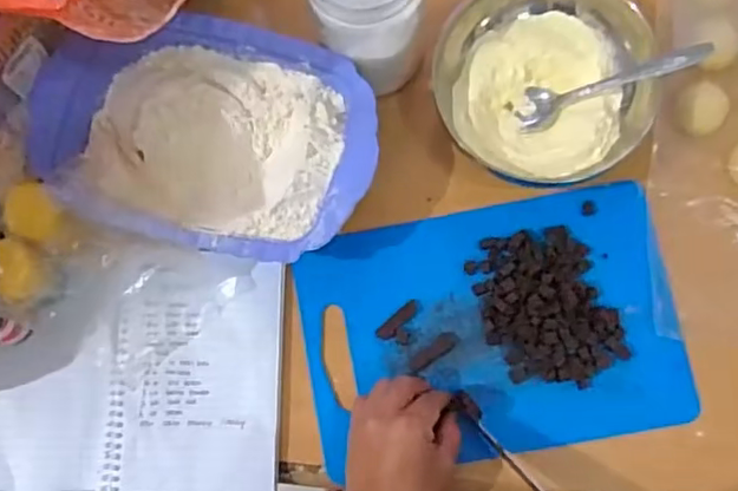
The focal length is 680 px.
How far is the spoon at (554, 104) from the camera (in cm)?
53.5
